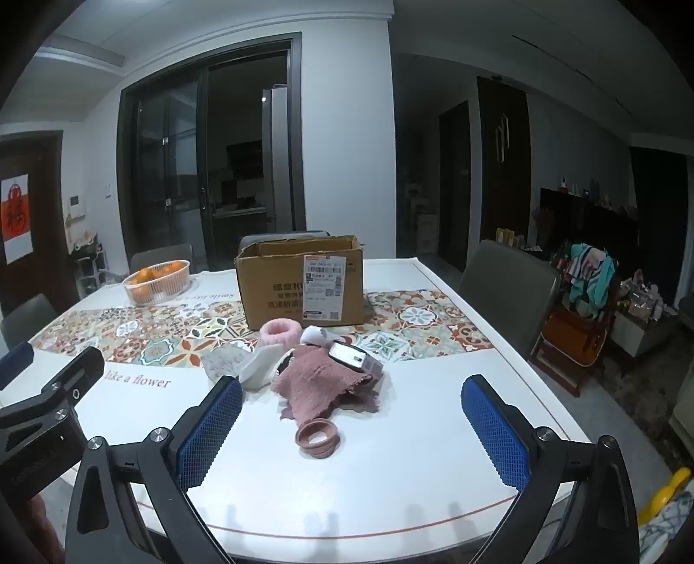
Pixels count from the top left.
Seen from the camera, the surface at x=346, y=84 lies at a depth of 128.8 cm.
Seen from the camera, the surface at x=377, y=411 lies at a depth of 31.6 cm.
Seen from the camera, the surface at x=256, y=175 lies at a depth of 336.3 cm.
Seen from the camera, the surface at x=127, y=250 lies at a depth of 158.4 cm.
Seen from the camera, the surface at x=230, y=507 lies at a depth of 18.4 cm.
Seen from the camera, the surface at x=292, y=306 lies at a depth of 48.8 cm.
